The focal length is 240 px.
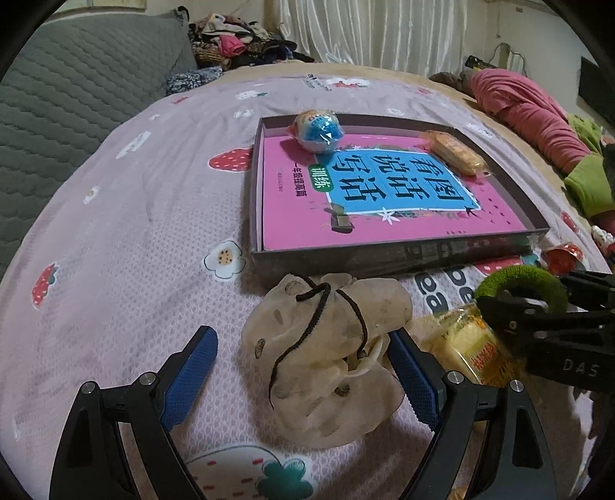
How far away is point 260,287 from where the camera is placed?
153 millimetres

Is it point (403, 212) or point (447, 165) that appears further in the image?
point (447, 165)

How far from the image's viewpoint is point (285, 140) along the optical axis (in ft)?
0.893

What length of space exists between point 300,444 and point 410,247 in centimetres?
12.7

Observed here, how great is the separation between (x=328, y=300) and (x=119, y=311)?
14.5 cm

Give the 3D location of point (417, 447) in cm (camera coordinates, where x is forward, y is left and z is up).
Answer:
(8.5, -5.9, -9.5)

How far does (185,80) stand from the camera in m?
0.709

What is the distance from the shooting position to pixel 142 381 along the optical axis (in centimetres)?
6.5

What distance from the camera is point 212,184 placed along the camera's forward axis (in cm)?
21.8

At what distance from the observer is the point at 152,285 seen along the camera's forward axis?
14.4 centimetres

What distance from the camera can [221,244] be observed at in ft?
0.560

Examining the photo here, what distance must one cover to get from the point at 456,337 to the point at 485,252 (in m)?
0.103

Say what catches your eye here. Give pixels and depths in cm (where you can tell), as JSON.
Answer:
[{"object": "yellow snack packet", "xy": [468, 346], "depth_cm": 9.8}, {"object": "grey quilted cushion", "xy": [77, 84]}, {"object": "beige drawstring pouch", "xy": [330, 346], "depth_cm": 8.7}]

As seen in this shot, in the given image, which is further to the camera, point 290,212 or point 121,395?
point 290,212

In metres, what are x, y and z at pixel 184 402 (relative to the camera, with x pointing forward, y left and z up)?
(0.072, 0.046, -0.054)

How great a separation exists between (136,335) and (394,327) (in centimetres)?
15.1

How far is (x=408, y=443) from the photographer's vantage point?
0.286 ft

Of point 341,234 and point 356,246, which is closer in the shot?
point 356,246
